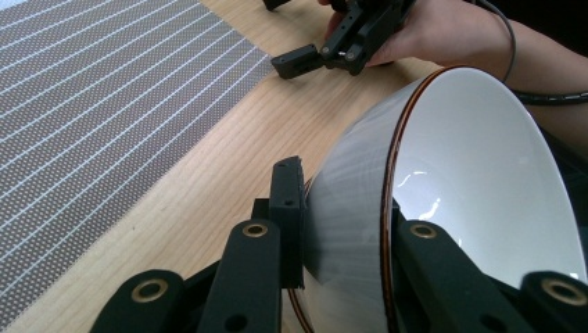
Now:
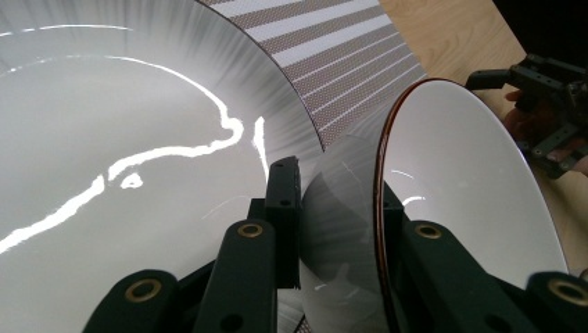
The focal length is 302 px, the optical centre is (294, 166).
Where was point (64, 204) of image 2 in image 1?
out of view
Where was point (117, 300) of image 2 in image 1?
on the gripper
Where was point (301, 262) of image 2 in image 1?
moved
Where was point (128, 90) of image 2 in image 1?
out of view
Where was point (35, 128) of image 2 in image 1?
out of view
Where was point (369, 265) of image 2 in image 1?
on the gripper
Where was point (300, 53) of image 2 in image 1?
out of view
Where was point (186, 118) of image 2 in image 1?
out of view
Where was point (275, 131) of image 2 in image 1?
out of view
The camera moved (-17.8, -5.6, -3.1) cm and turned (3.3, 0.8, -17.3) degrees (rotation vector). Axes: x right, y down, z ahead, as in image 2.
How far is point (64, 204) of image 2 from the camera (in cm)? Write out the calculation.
Match in image 1: out of view, so can't triangulate
Depth ~ 11.9 cm
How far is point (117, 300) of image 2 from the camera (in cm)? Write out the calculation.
Match in image 1: it moves with the camera, so can't triangulate
Depth ~ 5.5 cm
